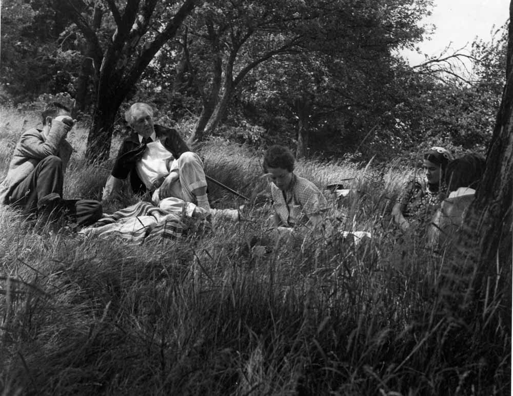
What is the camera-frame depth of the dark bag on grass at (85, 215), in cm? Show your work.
Edge pixels: (66, 213), (102, 213)
True span across the view ≈ 24.7 cm
Span in pixels = 102 - 66 = 36 px
Focal length ≈ 630 px
Depth = focal length × true span / span in pixels = 630 × 24.7 / 36 = 432.2 cm
